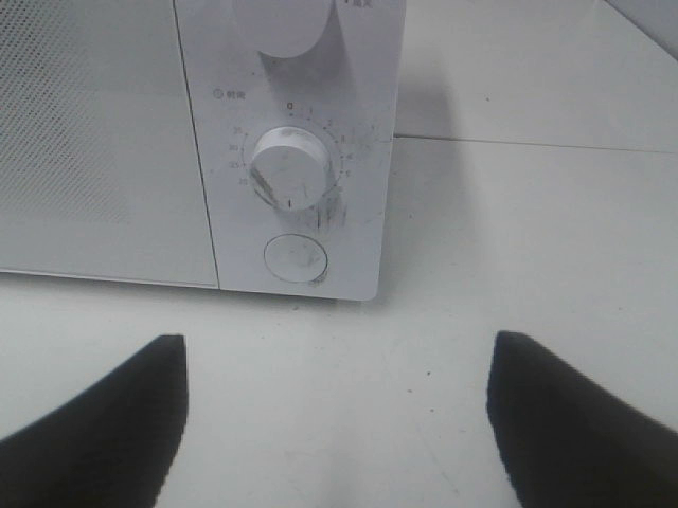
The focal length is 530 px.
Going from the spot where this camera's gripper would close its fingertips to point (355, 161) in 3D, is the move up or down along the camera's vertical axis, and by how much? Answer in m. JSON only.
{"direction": "up", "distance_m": 0.066}

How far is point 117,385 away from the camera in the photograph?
0.298 feet

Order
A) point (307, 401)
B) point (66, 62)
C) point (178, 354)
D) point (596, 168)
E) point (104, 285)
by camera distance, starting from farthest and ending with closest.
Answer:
1. point (596, 168)
2. point (104, 285)
3. point (307, 401)
4. point (66, 62)
5. point (178, 354)

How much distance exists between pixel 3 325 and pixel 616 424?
32.8 centimetres

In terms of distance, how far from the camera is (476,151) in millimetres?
496

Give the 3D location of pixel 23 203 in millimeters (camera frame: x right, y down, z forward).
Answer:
(-170, -16, 288)

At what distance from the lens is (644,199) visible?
0.442 metres

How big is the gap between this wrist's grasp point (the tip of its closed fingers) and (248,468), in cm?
15.1

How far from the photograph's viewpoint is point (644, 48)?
0.758 m

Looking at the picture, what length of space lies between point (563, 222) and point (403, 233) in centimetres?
12.7

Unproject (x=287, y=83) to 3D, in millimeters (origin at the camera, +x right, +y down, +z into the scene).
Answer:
(-22, -66, 231)

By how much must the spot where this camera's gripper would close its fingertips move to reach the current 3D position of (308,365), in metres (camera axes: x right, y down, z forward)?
(-0.017, 0.041, 0.170)

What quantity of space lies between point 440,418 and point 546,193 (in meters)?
0.248

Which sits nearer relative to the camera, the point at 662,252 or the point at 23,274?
the point at 23,274

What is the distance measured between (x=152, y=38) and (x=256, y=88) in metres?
0.048

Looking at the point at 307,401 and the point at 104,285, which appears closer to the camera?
the point at 307,401

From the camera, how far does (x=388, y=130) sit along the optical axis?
0.790 ft

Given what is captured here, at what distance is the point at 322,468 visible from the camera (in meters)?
0.245

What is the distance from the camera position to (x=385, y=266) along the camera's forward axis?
360 millimetres

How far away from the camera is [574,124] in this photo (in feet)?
1.798

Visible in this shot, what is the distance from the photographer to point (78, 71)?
0.240 metres

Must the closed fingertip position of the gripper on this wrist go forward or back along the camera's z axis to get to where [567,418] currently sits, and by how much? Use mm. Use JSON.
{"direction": "back", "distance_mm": 33}

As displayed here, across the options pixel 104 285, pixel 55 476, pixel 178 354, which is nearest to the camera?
pixel 55 476

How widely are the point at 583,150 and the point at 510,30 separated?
15.02 inches

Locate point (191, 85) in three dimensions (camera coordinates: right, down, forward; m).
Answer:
(-0.066, -0.066, 0.237)

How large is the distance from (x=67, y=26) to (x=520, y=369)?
22.7 centimetres

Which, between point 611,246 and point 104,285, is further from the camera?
point 611,246
